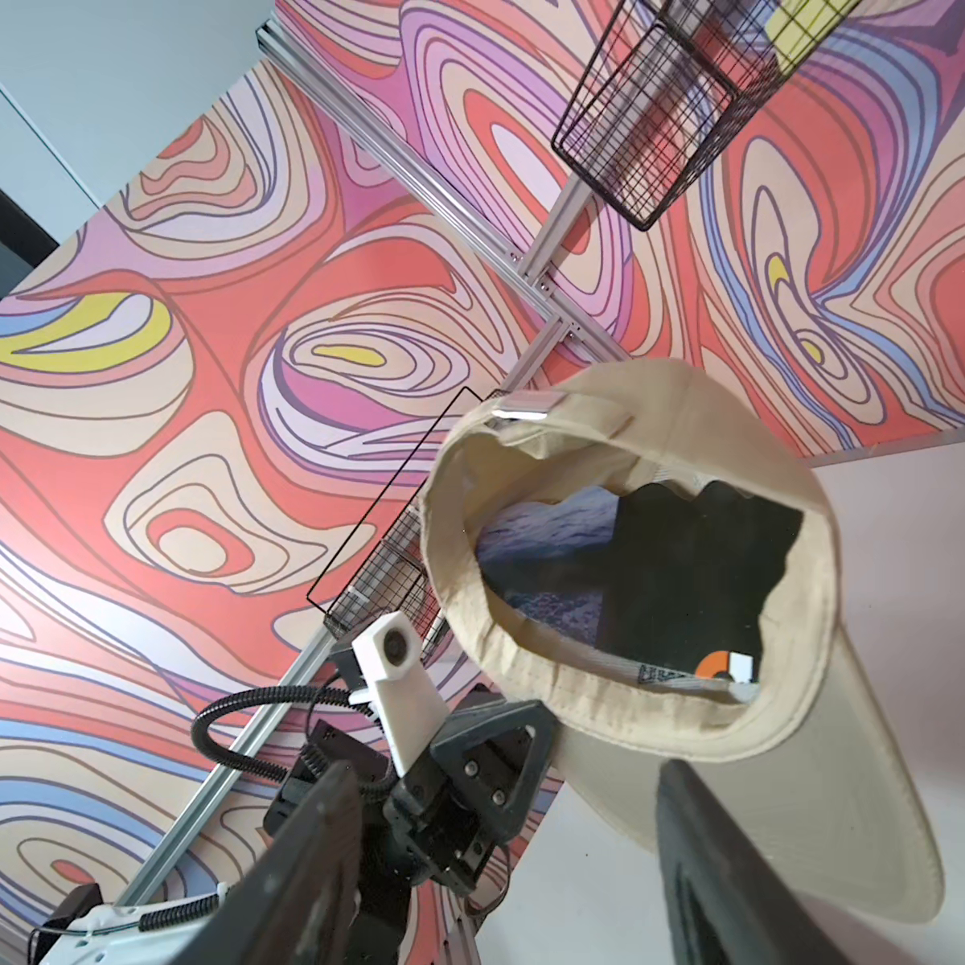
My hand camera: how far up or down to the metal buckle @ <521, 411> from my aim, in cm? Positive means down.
-2.0
